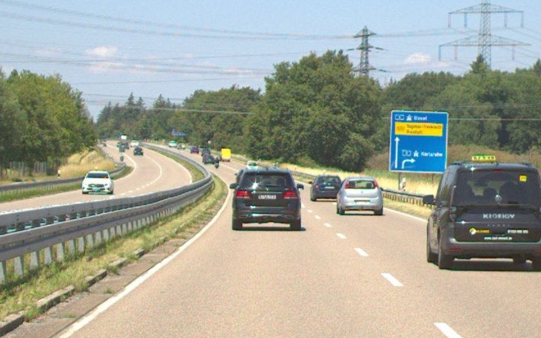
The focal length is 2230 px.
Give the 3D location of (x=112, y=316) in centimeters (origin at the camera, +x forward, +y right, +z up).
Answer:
(2369, -167, -155)

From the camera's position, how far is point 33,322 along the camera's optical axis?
71.8 ft

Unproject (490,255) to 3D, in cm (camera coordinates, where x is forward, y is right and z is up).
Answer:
(3642, 360, -140)

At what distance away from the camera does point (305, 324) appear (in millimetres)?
22699

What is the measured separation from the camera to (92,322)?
22421mm

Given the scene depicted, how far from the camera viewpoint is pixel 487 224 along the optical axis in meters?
35.7

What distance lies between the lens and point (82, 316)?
2361cm

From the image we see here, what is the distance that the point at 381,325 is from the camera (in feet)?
74.7

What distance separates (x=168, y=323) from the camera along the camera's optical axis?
22483 millimetres

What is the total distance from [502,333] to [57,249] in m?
12.6

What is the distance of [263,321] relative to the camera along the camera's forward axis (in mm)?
23036

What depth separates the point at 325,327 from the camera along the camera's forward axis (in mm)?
22051

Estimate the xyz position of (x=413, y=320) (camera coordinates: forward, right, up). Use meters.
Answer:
(23.36, 1.50, -1.59)
